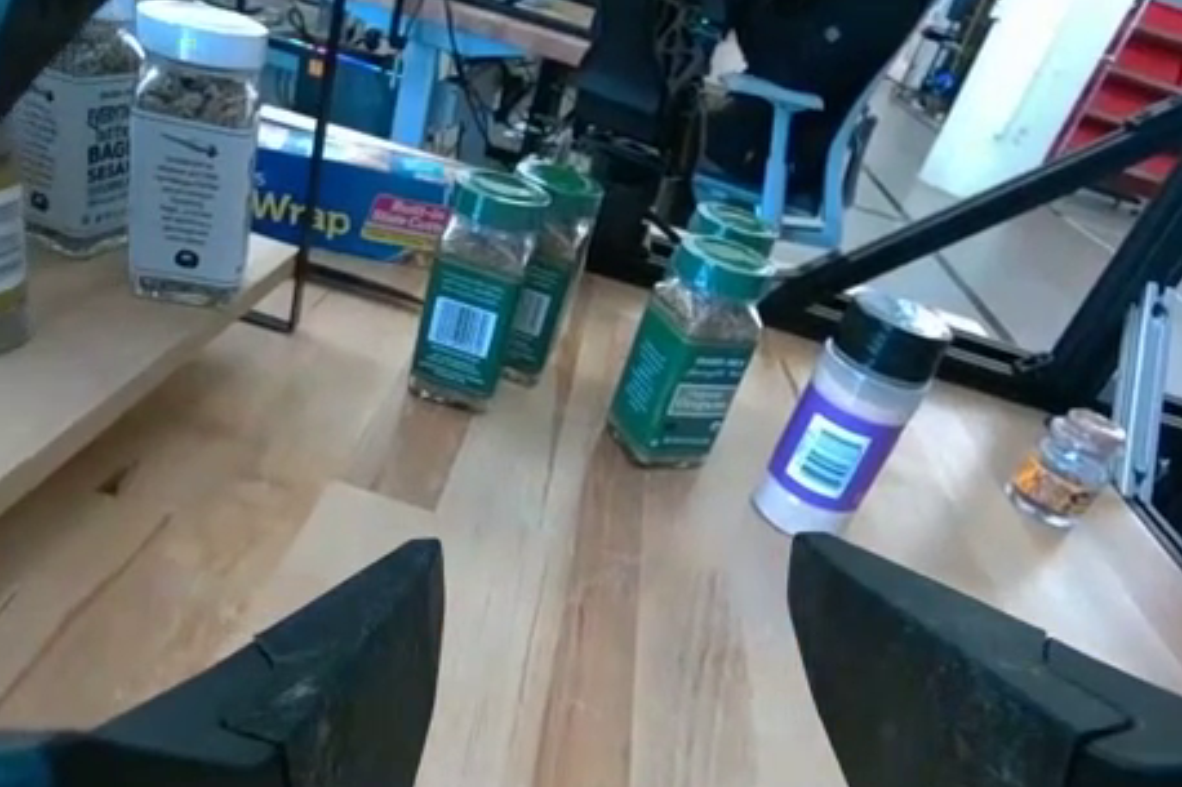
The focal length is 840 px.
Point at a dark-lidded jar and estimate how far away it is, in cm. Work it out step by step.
Position in the image: (574, 189)
Edges: (548, 359), (561, 163)
Apparent size = √((561 - 548)² + (359 - 163)²) = 196 px
Real size ≈ 9.9 cm
Distance from the camera = focal length × real size / apparent size = 840 × 9.9 / 196 = 42.4 cm
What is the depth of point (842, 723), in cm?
9.1
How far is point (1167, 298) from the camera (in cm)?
56.0
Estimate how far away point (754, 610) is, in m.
0.343
